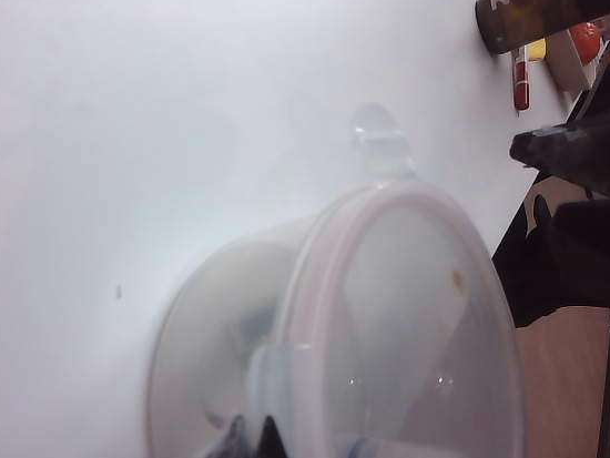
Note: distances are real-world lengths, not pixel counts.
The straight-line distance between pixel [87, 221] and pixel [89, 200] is 0.8 centimeters.
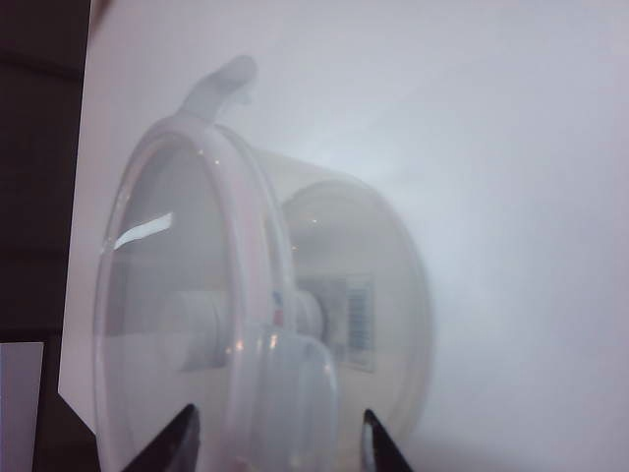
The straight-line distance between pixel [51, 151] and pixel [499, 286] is 292.6 centimeters.
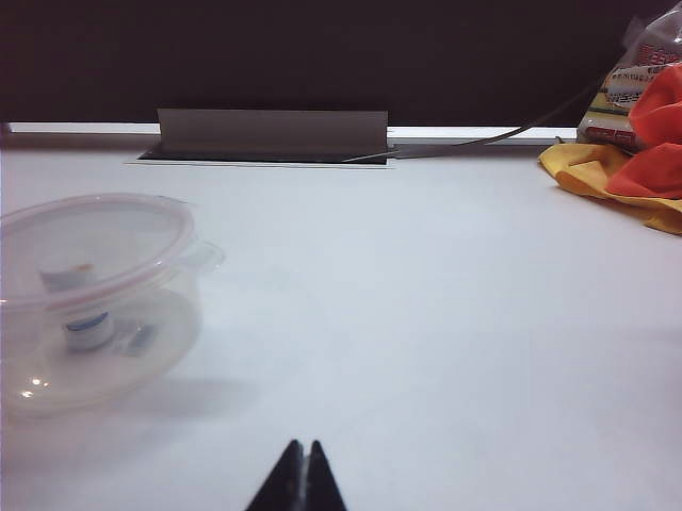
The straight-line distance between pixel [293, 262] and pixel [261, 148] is 37.6 centimeters.
